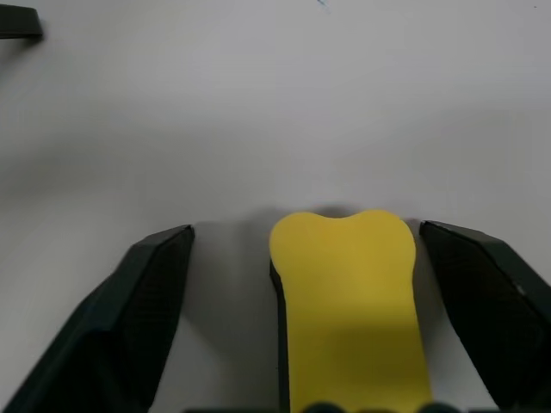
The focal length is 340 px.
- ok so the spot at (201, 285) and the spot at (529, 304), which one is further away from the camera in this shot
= spot at (201, 285)
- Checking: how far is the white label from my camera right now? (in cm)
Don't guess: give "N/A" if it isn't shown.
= N/A
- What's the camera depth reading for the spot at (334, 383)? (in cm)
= 7.2
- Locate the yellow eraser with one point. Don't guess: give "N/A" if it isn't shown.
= (344, 301)
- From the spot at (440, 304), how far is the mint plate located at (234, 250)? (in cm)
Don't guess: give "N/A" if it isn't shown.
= N/A
